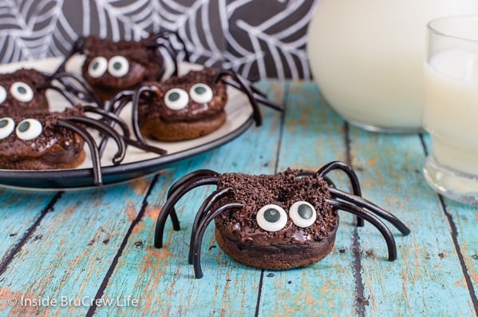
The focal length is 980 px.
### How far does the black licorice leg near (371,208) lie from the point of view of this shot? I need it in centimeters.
62.8

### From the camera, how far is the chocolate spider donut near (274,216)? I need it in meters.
0.596

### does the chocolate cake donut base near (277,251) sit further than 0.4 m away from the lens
Yes

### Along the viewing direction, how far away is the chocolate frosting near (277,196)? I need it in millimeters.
621

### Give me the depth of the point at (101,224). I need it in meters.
0.681

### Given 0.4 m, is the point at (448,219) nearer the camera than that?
No

